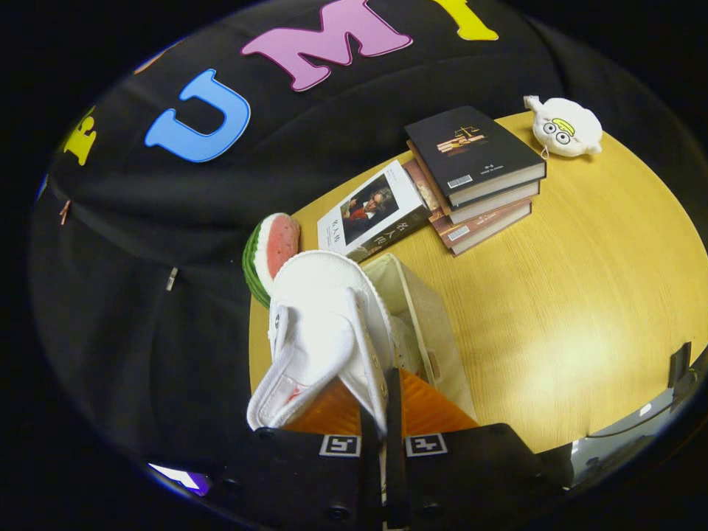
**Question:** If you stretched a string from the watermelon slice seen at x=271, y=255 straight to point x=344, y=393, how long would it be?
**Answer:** 47.1 centimeters.

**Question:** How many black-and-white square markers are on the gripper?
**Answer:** Two markers

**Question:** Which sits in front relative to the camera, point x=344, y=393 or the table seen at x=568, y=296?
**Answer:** Point x=344, y=393.

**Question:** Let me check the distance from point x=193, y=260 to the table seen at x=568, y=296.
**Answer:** 115.7 centimeters.

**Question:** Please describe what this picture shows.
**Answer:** A gripper is at a white shoe near a fabric bin on a wooden table, with books, a watermelon-slice toy and a white plush nearby and colorful letters on a black cloth behind.

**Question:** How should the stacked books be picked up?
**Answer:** Lift them one at a time from the top, gripping each firmly by its closed covers so that the rest don't slide.

